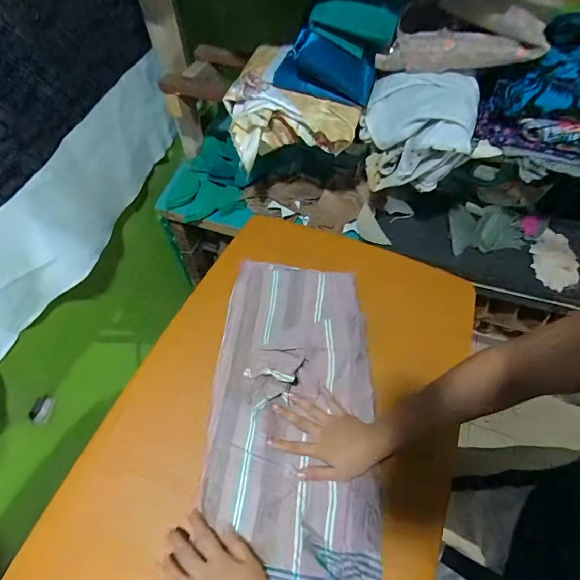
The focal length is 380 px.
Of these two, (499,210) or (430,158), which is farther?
(499,210)

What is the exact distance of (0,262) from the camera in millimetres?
664

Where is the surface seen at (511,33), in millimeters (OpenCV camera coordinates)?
(334, -386, 568)

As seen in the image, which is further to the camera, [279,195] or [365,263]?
[279,195]

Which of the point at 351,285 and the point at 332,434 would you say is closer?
the point at 332,434

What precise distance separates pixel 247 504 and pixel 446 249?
676mm

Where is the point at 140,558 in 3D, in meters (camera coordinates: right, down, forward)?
(-0.222, 0.399, 0.559)

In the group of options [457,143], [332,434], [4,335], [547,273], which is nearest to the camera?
[332,434]

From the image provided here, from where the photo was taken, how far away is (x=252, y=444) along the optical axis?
0.519 m

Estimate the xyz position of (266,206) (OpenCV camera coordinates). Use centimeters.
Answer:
(-5.8, -20.2, 90.6)

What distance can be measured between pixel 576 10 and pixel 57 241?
0.986 metres

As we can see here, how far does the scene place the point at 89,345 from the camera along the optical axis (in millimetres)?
1057

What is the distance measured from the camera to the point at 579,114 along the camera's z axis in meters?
0.573

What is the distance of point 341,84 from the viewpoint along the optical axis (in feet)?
2.074

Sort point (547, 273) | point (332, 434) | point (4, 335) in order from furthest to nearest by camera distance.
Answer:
point (547, 273) → point (4, 335) → point (332, 434)

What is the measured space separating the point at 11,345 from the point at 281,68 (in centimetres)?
69.4

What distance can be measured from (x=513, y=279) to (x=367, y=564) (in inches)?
25.53

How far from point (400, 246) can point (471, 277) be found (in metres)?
0.169

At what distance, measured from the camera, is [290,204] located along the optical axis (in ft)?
2.987

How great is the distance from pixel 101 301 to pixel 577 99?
1116mm

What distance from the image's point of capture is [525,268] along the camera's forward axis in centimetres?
83.8

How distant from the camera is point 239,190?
3.056 ft

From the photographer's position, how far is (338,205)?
919mm
